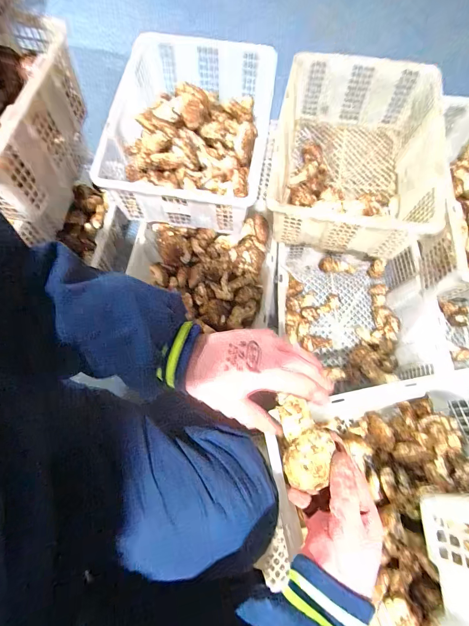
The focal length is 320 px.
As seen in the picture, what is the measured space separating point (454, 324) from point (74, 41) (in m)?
1.646

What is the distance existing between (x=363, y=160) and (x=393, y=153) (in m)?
0.080

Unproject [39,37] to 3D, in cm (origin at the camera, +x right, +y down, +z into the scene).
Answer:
(-36.1, -51.0, 58.8)

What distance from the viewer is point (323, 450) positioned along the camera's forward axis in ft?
0.970

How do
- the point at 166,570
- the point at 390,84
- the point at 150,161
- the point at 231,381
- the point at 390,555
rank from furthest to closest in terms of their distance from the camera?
the point at 390,84 → the point at 150,161 → the point at 390,555 → the point at 166,570 → the point at 231,381

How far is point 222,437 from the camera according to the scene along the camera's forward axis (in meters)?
0.418

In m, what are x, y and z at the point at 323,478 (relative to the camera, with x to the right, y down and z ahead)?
(0.082, 0.151, 0.289)

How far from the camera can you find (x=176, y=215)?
76.1 cm

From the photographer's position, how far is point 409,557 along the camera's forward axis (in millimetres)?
463

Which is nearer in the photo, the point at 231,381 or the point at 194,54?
the point at 231,381

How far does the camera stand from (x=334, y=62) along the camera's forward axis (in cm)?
78.1

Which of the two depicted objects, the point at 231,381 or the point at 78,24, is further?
the point at 78,24

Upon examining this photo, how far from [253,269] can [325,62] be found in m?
0.535

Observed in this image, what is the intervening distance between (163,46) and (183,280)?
597mm

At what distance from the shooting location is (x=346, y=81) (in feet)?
2.678

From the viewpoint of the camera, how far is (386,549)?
487 mm

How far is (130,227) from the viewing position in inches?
37.53

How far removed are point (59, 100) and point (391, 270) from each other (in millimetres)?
880

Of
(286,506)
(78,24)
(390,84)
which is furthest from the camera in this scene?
(78,24)

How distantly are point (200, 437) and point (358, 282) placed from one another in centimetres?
69.2

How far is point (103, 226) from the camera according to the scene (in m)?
0.804

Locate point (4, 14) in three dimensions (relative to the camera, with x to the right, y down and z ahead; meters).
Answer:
(-0.405, -0.526, 0.560)

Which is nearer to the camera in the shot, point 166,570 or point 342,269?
point 166,570
